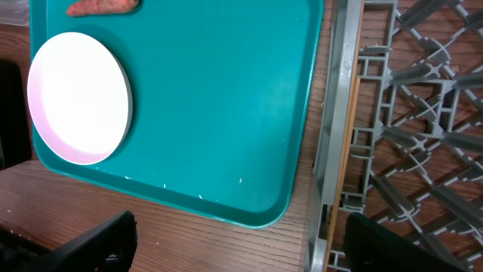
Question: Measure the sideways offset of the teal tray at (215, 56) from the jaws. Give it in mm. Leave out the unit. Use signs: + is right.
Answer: -31

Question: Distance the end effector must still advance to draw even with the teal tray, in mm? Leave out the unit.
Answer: 241

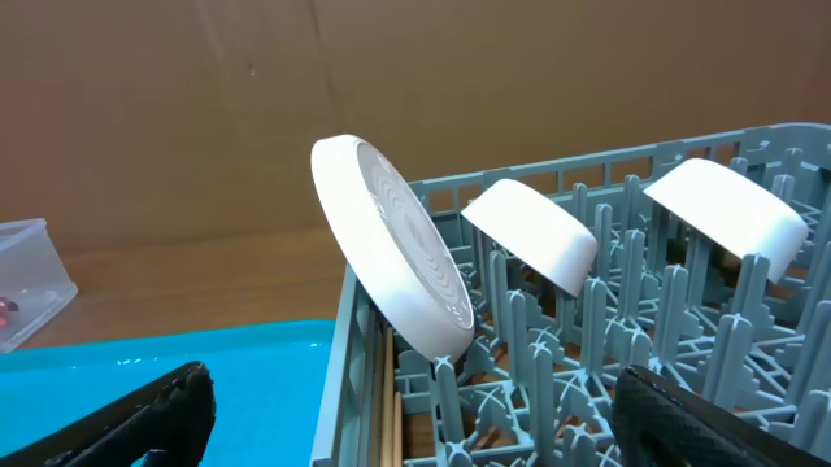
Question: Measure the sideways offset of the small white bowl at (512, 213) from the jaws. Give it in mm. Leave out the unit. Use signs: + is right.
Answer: 73

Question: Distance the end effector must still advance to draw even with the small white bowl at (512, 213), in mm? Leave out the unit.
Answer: 221

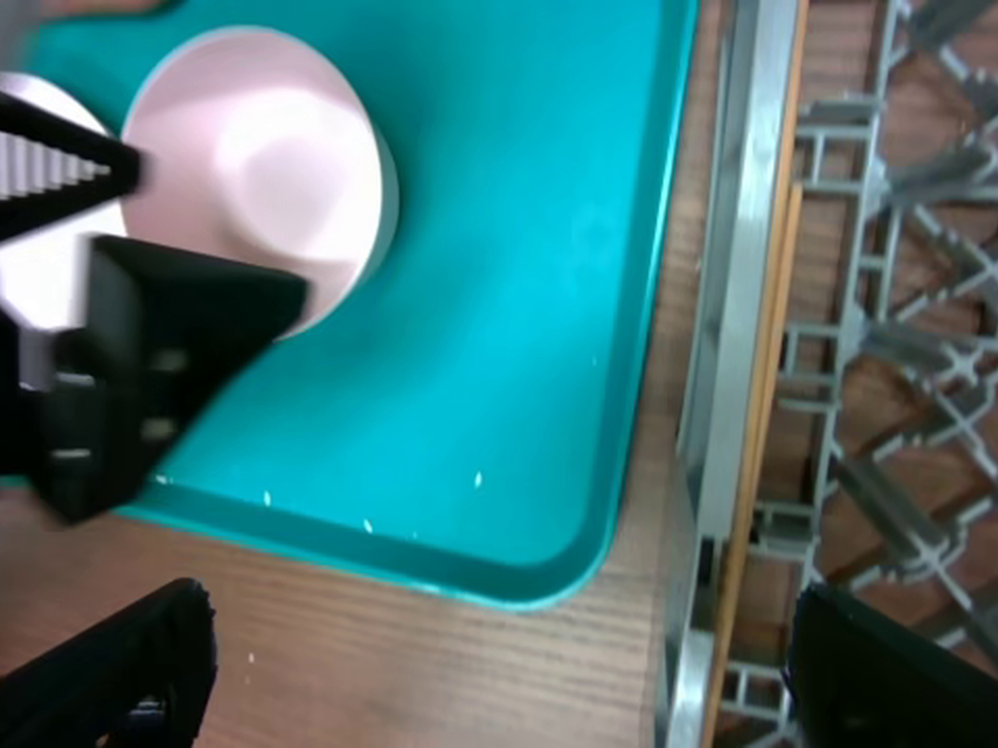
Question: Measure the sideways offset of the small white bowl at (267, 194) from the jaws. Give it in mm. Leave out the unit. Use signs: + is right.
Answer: -109

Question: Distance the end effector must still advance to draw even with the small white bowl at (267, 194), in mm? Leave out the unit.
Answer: 245

